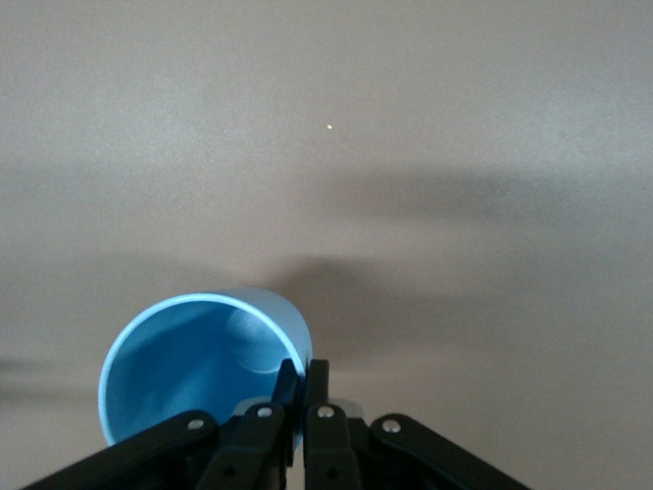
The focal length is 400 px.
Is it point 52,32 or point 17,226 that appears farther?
point 17,226

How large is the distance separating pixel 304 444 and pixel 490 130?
209 millimetres

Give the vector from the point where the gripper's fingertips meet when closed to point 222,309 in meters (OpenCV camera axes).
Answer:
(-0.049, -0.029, 0.056)

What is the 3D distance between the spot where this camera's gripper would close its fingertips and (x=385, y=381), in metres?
0.123

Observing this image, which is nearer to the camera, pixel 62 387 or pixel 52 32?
pixel 52 32

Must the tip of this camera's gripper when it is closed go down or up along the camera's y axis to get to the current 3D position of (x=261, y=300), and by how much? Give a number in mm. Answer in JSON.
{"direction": "up", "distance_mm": 39}

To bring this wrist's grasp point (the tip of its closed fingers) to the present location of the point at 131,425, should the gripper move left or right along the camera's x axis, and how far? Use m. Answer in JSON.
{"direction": "left", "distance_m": 0.067}

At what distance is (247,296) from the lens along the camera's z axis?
0.581 ft

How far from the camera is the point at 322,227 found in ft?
0.823

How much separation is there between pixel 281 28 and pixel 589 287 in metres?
0.254

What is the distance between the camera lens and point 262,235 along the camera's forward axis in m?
0.252

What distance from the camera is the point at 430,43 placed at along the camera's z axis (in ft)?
0.749

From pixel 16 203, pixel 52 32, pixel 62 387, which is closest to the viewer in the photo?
pixel 52 32

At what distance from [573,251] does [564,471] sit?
0.166 metres

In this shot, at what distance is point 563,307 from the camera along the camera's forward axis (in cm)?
26.3

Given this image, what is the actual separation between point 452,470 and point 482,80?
0.215 metres

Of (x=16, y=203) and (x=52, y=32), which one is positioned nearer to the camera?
(x=52, y=32)

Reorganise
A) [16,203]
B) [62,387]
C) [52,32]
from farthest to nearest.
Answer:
[62,387] → [16,203] → [52,32]

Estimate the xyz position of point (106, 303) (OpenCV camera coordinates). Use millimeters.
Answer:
(-148, 36, 261)

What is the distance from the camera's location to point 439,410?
0.913 feet

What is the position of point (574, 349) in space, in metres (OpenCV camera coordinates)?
(0.168, 0.069, 0.269)

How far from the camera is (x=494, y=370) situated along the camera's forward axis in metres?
0.272

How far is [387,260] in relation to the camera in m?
0.255

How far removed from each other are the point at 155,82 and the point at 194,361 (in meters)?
0.163

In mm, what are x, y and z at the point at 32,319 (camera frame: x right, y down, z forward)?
(-200, 47, 263)

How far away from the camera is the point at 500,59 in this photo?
0.230 m

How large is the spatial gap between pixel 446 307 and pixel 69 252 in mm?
248
